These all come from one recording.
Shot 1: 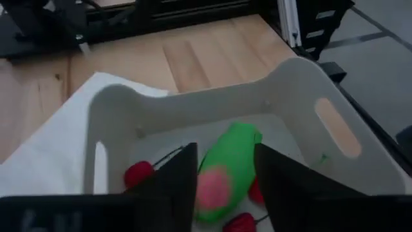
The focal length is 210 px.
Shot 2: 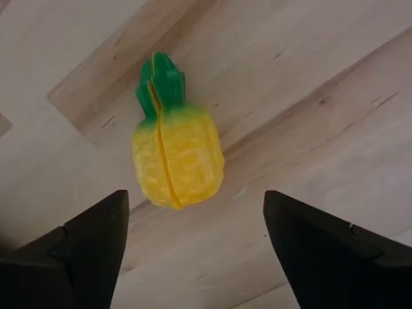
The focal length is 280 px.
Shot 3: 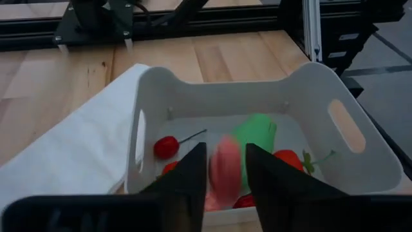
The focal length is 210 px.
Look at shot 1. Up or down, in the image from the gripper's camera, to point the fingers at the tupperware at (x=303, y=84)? For the fingers to point right at the tupperware at (x=303, y=84), the wrist-cam view says move up.
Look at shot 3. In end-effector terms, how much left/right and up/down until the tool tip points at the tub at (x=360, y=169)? The alignment correction needed for the tub at (x=360, y=169) in the end effector's frame is 12.3 centimetres to the right and 4.8 centimetres down.
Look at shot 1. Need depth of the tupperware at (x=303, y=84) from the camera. The distance between the camera and the tupperware at (x=303, y=84) comes out to 20.4 centimetres.
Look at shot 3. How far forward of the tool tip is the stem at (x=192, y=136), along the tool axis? Along the tool axis, the stem at (x=192, y=136) sits beyond the tool tip by 12.4 centimetres.
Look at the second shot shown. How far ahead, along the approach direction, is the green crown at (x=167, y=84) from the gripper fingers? The approach-axis offset between the TCP and the green crown at (x=167, y=84) is 4.1 centimetres.
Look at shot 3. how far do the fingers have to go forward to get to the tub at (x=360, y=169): Moving straight along its axis, the tool tip reaches the level of the tub at (x=360, y=169) after 5.8 centimetres.
